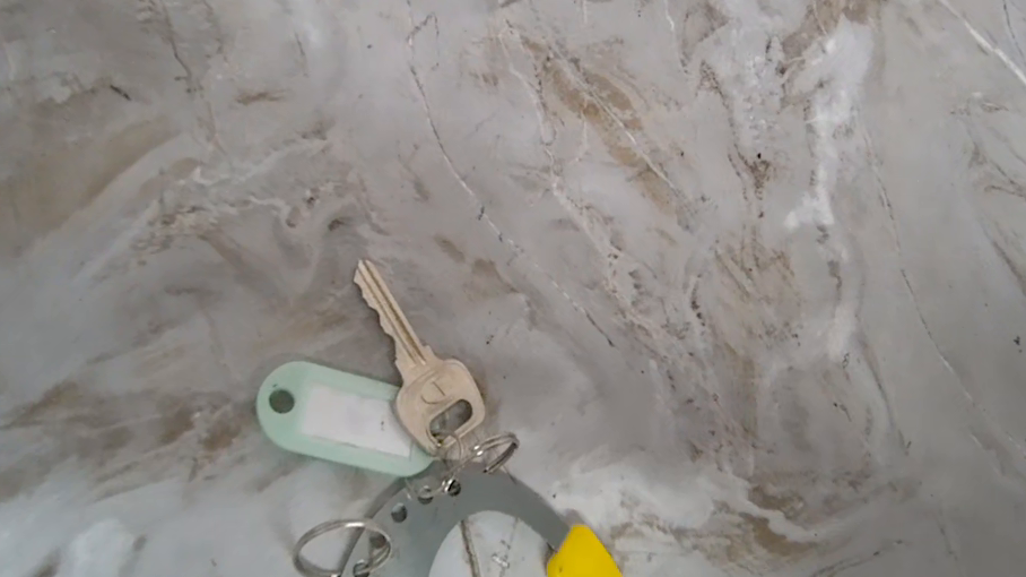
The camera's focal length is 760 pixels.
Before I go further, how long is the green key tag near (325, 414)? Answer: Approx. 40 millimetres
